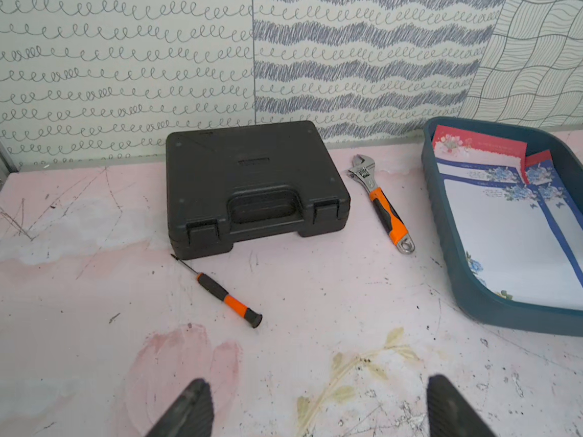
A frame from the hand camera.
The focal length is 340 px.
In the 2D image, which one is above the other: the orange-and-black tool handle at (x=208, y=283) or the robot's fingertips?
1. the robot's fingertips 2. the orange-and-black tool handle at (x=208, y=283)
2
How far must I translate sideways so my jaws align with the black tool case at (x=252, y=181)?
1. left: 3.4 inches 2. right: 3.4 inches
1
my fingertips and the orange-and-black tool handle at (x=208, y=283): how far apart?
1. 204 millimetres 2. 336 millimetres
2
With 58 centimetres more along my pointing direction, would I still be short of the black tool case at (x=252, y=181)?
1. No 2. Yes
1
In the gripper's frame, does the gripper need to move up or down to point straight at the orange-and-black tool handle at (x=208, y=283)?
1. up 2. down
2
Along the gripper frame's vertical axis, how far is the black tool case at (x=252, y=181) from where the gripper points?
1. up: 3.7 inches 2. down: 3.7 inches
2
